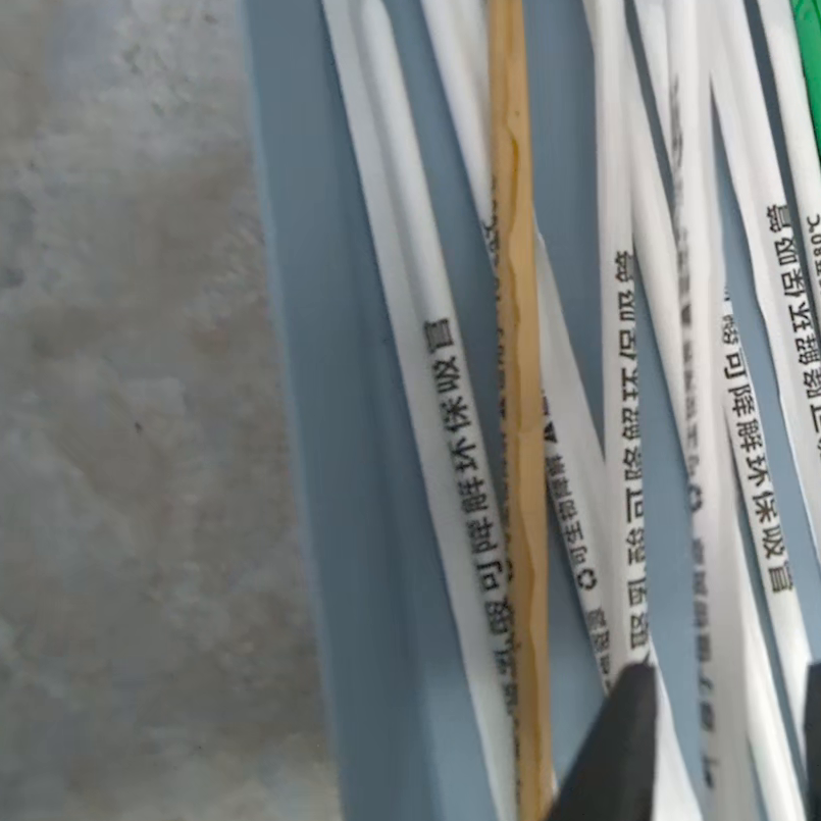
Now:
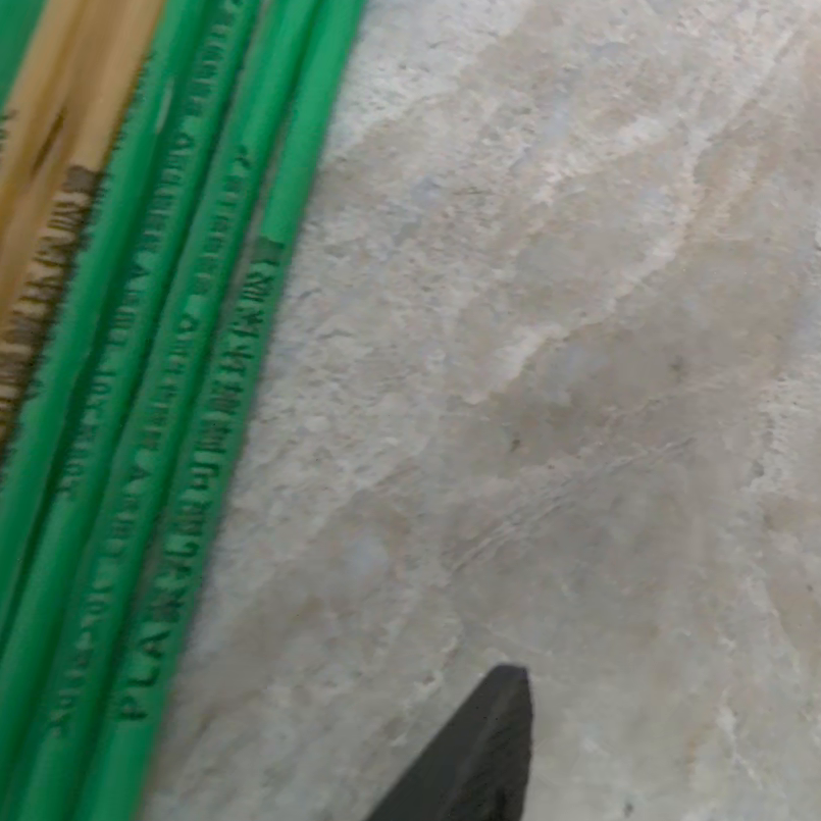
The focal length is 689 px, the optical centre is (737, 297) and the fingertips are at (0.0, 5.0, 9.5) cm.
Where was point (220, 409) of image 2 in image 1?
out of view
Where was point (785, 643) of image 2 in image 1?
[100, 507]
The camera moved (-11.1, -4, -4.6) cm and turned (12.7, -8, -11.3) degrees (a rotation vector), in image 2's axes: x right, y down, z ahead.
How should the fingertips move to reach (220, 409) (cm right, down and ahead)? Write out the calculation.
Same point in image 1: out of view, so can't triangulate
Estimated depth ~ 14.2 cm
Right of the camera = (x - centre x) * depth / focal length = (220 - 737) * 14.2 / 689 = -10.7 cm
Down from the camera = (y - centre y) * depth / focal length = (409 - 297) * 14.2 / 689 = 2.3 cm
From the fingertips = (right, down, depth) - fingertips = (-10.7, 2.3, 14.2) - (0.0, 5.0, 9.5) = (-10.7, -2.7, 4.7) cm
Between the fingers? no
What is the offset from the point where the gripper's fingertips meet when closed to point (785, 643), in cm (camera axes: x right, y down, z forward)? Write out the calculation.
Same point in image 1: (100, 507)
Lens distortion: small
With the camera's turn undone = (100, 507) rotated by (-12.7, 8, 11.3) degrees = (182, 532)
Shift in x = 182 - 785 = -603 px
Pixels from centre = 182 - 737 = -555 px
Depth = (focal length * move right - pixels from centre * move ahead) / shift = (689 * (-11.1) - (-555) * (-4.6)) / (-603) = (-7647.9 - 2553) / (-603) = -10200.9 / (-603) = 16.9 cm
Right of the camera ~ 1.2 cm
Down from the camera ~ 7.9 cm
From the fingertips = (right, down, depth) - fingertips = (1.2, 7.9, 16.9) - (0.0, 5.0, 9.5) = (1.2, 2.9, 7.4) cm
Between the fingers? no
